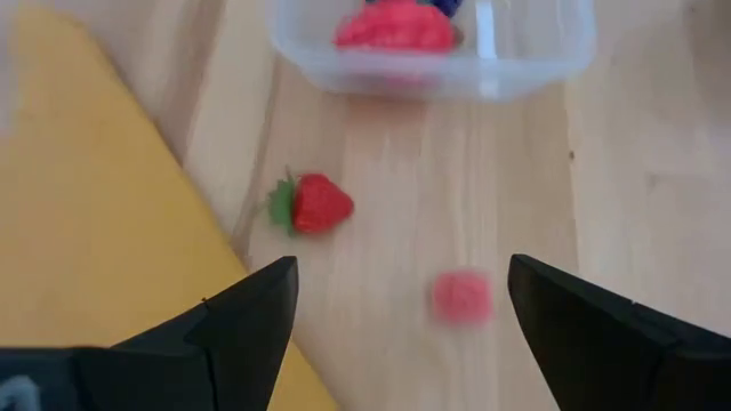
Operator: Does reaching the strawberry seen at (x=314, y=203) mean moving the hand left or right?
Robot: Left
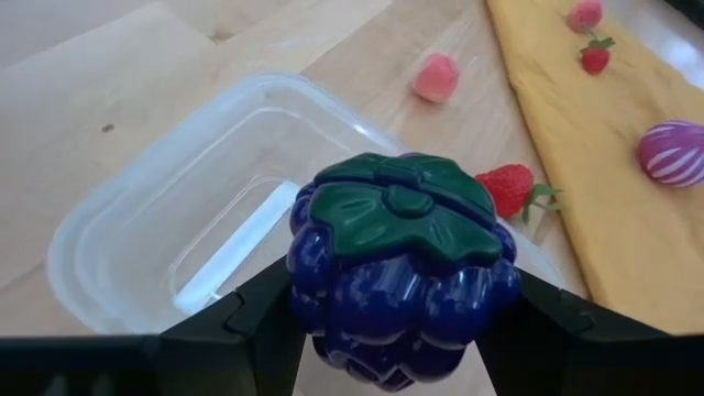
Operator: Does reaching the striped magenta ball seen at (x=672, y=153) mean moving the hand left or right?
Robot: Right
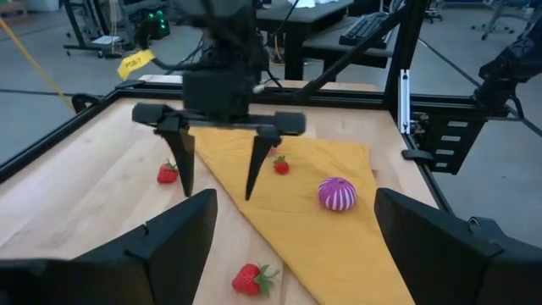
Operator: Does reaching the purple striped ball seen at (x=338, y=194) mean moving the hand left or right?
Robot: Right
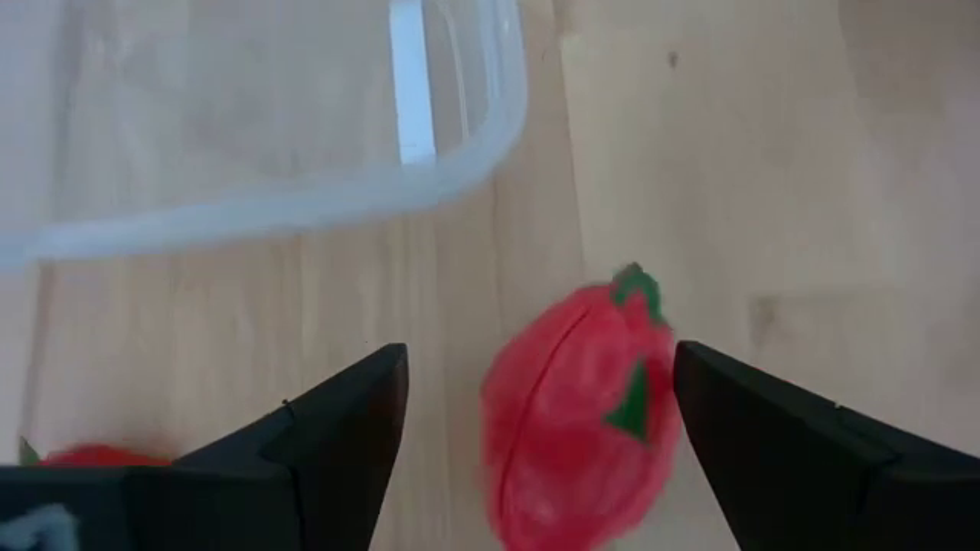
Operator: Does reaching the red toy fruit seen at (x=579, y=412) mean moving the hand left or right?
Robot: Right
